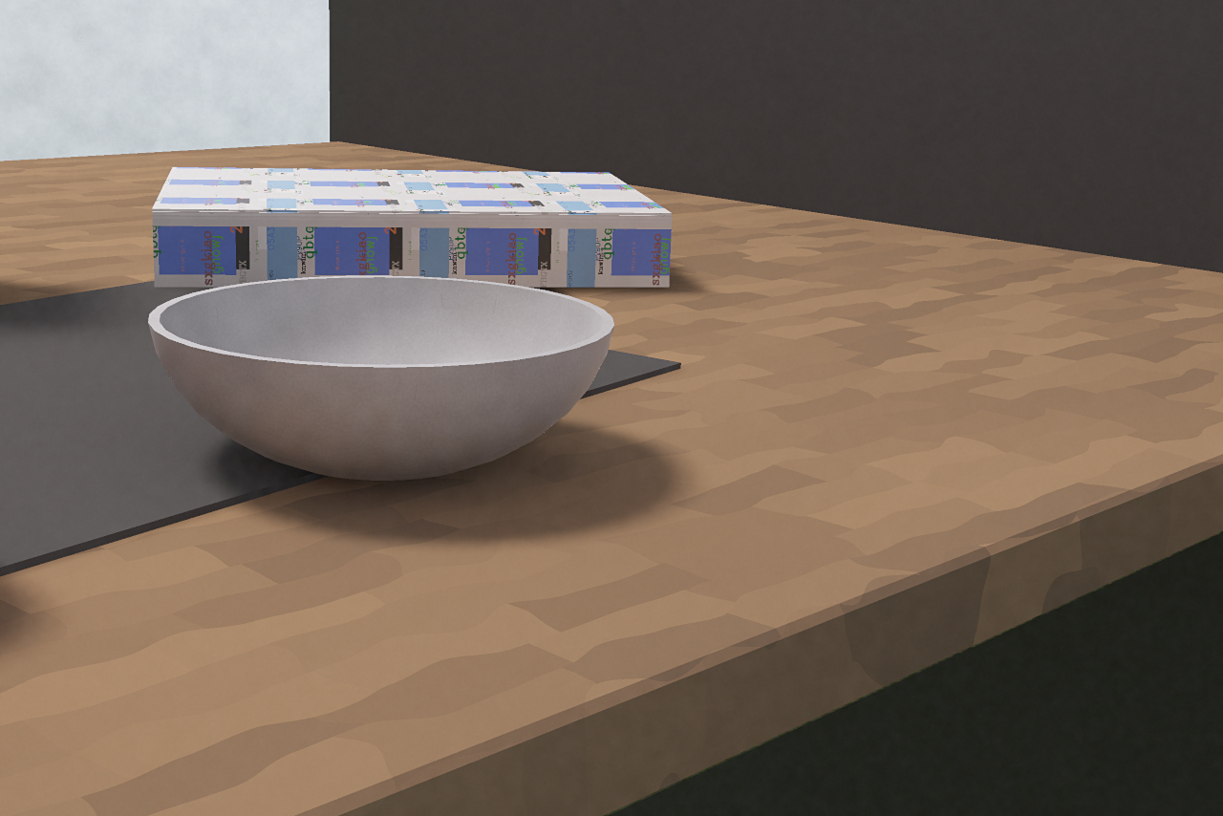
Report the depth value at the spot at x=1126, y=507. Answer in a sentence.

The range from the camera to the spot at x=1126, y=507 is 504 millimeters.

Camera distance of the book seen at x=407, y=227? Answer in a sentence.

Relative to the camera, the book seen at x=407, y=227 sits at a depth of 767 millimeters.

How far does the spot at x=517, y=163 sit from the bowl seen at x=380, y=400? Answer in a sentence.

The Euclidean distance from the bowl seen at x=380, y=400 to the spot at x=517, y=163 measures 837 millimeters.

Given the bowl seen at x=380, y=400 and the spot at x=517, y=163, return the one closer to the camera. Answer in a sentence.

Looking at the bowl seen at x=380, y=400 and the spot at x=517, y=163, what sits nearer the lens is the bowl seen at x=380, y=400.

